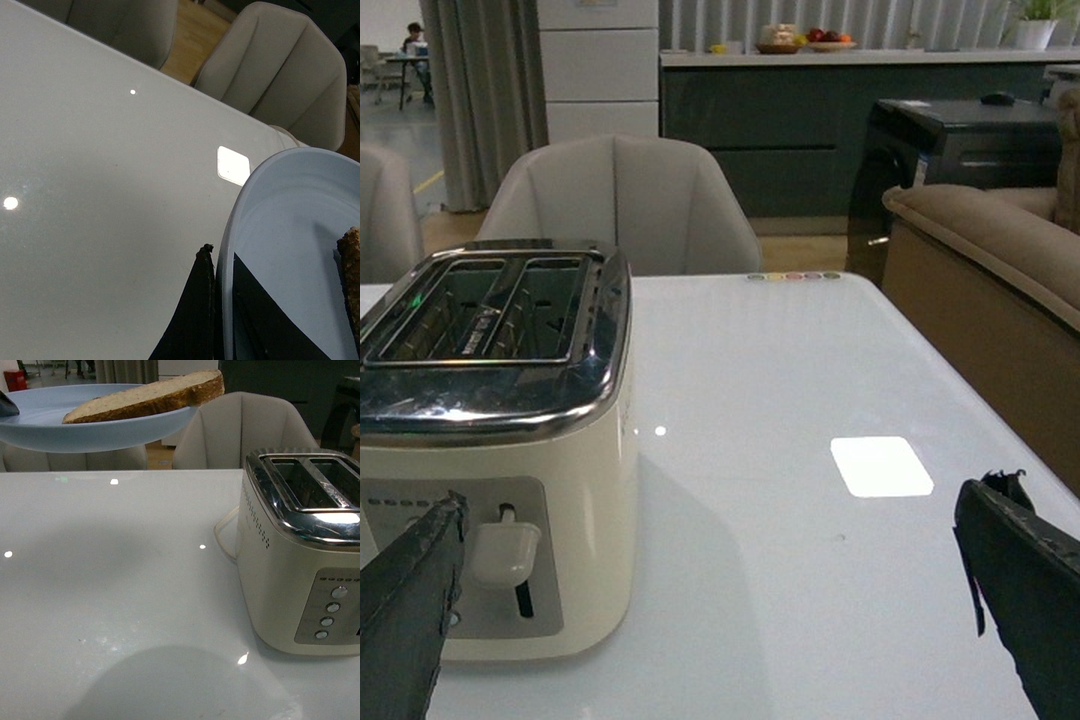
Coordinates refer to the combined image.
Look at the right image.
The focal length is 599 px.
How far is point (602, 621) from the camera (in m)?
0.34
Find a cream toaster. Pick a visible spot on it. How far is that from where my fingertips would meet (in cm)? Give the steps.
Where the fingertips would meet: pixel (685, 500), depth ≈ 10.0 cm
Cream toaster: pixel (477, 450), depth ≈ 25.5 cm
Forward = object depth - fingertip depth = 25.5 - 10.0 = 15.5 cm
Right of the fingertips ≈ -7.7 cm
Down from the fingertips ≈ 1.3 cm
Straight-line distance = sqrt(forward^2 + right^2 + down^2) = sqrt(15.5^2 + (-7.7)^2 + 1.3^2) = 17.4 cm
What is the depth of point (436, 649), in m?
0.09
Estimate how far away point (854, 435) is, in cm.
55.2
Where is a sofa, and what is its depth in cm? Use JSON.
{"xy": [1011, 253], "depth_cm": 125.4}
